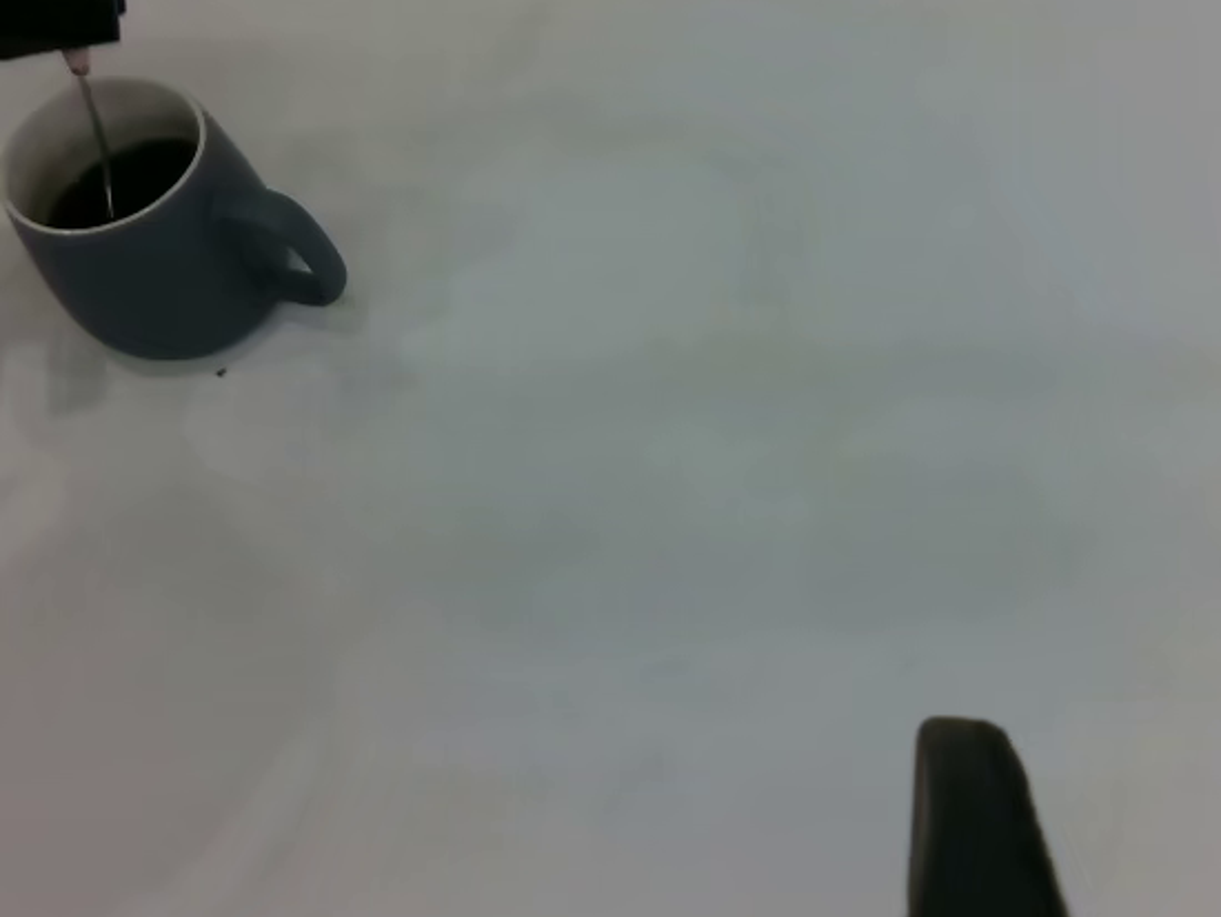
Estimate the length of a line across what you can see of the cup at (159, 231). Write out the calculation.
Actual size ≈ 9.3 cm
Edges: (73, 318), (240, 151)
Size in pixels = √((240 - 73)² + (318 - 151)²) = 236 px
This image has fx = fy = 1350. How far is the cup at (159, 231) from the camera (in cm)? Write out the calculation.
Distance from the camera = focal length × actual size / size in pixels = 1350 × 9.3 / 236 = 53.2 cm
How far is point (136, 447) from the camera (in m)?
0.54
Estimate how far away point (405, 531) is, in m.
0.52
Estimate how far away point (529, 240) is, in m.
0.58
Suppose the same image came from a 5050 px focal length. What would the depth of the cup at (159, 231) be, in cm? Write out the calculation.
Distance from the camera = focal length × actual size / size in pixels = 5050 × 9.3 / 236 = 199.0 cm
